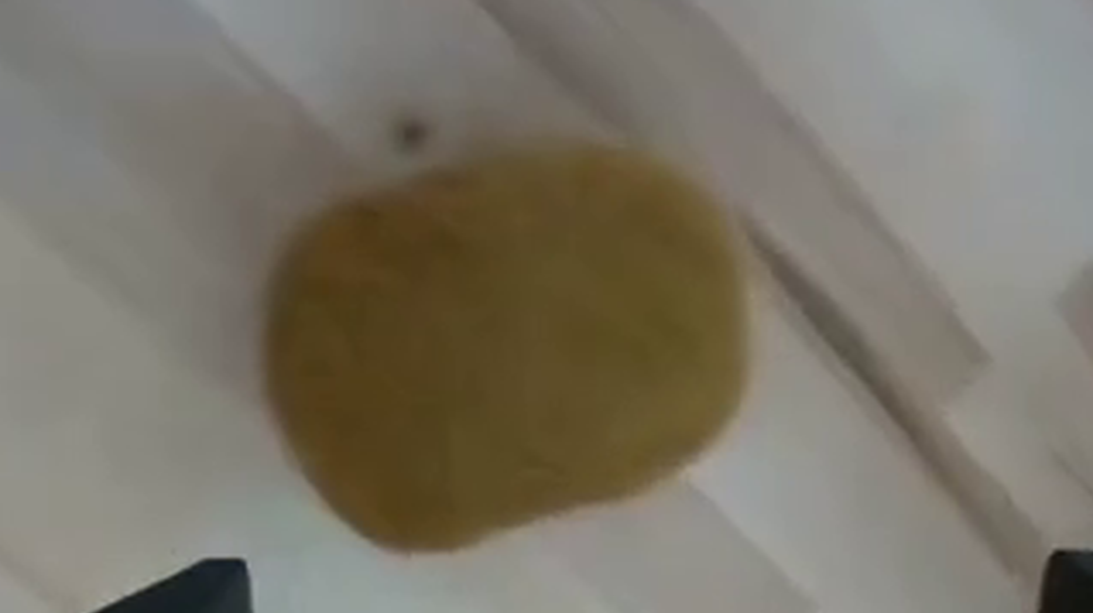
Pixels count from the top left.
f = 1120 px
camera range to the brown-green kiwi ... 146 millimetres
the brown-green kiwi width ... 69 millimetres
